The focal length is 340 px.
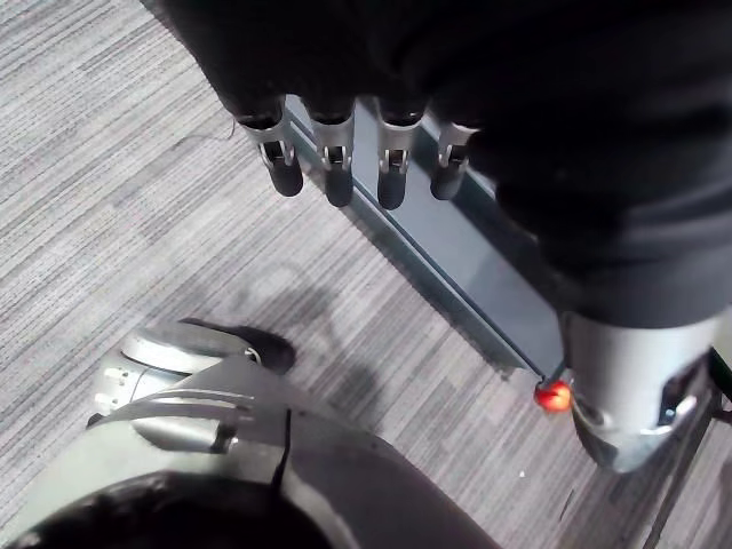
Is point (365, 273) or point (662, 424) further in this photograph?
point (365, 273)

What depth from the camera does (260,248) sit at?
0.57m

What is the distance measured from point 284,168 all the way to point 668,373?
144 mm

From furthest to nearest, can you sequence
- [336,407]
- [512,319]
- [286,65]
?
[336,407] > [512,319] > [286,65]

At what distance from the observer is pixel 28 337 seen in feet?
1.58

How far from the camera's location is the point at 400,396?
1.963 feet

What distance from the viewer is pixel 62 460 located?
0.15 meters

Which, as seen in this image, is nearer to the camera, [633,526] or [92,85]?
[92,85]

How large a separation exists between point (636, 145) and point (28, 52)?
31.90 inches

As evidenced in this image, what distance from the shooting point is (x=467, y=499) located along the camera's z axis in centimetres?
60.2

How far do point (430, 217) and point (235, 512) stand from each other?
467 millimetres

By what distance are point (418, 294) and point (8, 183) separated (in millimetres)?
644

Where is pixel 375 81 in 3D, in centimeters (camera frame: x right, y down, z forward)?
(0.0, -4.9, 8.5)

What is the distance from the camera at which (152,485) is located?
0.13 m

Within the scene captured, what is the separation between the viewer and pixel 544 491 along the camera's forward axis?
638 mm

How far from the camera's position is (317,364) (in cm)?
57.3

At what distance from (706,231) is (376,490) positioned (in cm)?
13.4

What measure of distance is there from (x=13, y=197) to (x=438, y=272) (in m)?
0.63

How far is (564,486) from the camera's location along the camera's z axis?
0.65 meters

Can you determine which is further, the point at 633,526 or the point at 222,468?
the point at 633,526

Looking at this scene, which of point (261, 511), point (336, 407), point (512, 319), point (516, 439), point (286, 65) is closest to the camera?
point (286, 65)

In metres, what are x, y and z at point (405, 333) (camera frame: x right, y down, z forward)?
(0.051, 0.087, 0.614)

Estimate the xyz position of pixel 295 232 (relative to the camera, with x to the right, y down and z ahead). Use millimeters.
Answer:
(-137, -87, 589)
